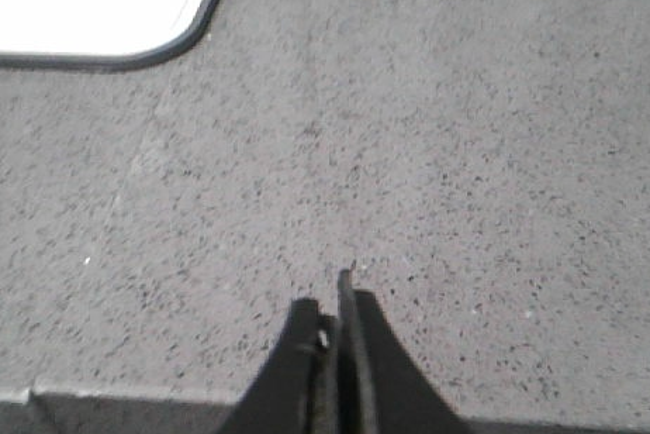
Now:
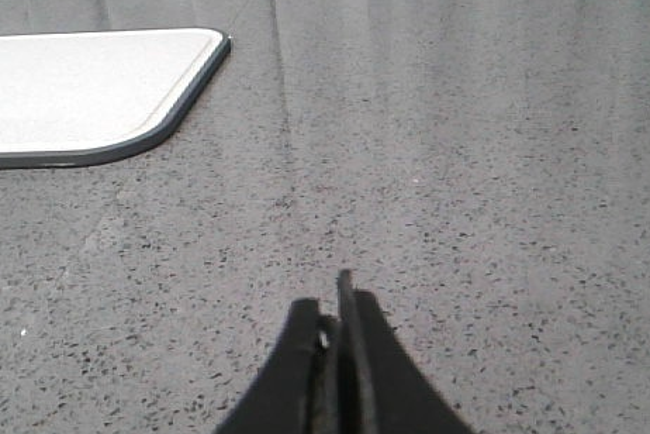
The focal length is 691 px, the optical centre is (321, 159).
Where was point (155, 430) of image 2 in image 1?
[208, 367]
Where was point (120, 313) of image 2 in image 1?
[169, 246]
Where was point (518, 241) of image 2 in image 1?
[528, 189]
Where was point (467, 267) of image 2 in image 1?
[479, 215]
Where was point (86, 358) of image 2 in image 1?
[144, 292]
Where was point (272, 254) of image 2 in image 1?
[302, 190]
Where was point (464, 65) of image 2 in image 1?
out of view
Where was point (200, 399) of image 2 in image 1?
[245, 339]
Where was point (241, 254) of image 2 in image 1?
[274, 188]
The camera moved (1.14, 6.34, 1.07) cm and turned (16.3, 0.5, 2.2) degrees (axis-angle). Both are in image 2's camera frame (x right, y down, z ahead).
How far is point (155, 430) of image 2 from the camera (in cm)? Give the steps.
Match in image 1: (208, 367)
Lens distortion: small
With the camera's turn undone = (208, 367) rotated by (-16.3, -0.5, -2.2) degrees = (198, 614)
Parallax in y = 614 - 430 = 184 px
Pixels from centre = 614 - 159 = 455 px
Depth = (focal length · move down - pixels from centre · move ahead) / parallax = (691 · 6.34 - 455 · 1.07) / 184 = (4380.94 - 486.85) / 184 = 3894.09 / 184 = 21.2 cm
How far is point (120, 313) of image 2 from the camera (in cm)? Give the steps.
Match in image 1: (169, 246)
Lens distortion: small
With the camera's turn undone = (169, 246) rotated by (-16.3, -0.5, -2.2) degrees = (157, 466)
Parallax in y = 466 - 313 = 153 px
Pixels from centre = 466 - 159 = 307 px
Depth = (focal length · move down - pixels from centre · move ahead) / parallax = (691 · 6.34 - 307 · 1.07) / 153 = (4380.94 - 328.49) / 153 = 4052.45 / 153 = 26.5 cm
